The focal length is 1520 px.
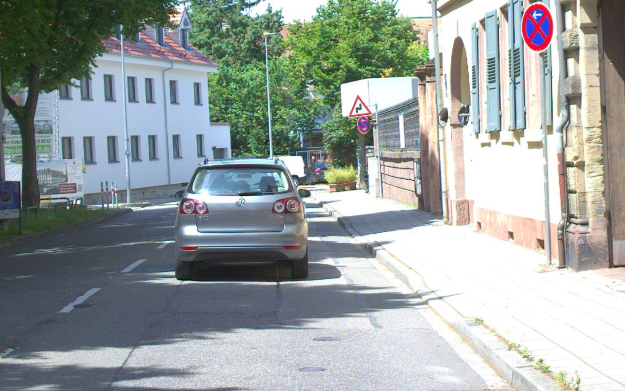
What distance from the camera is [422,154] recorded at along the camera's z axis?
40.6 m

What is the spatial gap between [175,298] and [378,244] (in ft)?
38.5

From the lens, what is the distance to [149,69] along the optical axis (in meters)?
74.6

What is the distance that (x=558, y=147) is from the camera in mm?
20103

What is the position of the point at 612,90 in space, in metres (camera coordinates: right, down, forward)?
(3.42, -1.19, 17.36)

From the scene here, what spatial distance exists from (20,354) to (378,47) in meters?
60.3

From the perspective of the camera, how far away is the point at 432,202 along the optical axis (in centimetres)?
3884

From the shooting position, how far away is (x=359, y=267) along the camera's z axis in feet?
76.2

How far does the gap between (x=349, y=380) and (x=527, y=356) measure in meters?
1.34

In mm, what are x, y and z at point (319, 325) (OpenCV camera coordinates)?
(64, 1245, 14661)

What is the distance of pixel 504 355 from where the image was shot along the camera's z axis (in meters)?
11.5

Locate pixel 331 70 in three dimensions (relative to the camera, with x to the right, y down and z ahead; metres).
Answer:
(0.90, -5.88, 72.14)

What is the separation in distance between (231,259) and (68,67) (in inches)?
1280

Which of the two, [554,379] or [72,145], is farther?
[72,145]

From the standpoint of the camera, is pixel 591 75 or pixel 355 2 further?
pixel 355 2

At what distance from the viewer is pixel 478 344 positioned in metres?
12.9

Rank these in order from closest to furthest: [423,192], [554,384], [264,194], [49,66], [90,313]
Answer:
[554,384], [90,313], [264,194], [423,192], [49,66]

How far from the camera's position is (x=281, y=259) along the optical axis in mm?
18915

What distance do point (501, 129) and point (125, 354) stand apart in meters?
13.0

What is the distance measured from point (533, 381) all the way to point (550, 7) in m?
11.7

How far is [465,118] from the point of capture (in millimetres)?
30450

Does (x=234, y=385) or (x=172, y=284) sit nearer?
(x=234, y=385)

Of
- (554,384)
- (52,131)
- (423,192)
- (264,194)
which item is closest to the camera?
(554,384)
